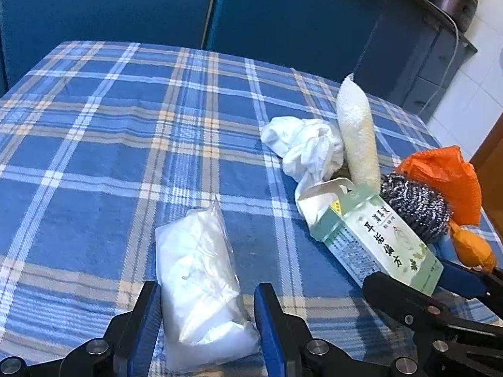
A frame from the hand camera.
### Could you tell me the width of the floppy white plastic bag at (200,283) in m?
0.031 metres

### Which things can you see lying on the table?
There is a white plastic-wrapped packet, a crumpled white plastic bag, a long whitish object, a printed box, a dark metallic scrubber and some orange plastic.

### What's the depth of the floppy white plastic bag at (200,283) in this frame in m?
0.113 metres

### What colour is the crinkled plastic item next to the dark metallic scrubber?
Bright orange

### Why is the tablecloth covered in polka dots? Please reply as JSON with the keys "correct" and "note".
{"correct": false, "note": "The tablecloth has a plaid pattern, not polka dots."}

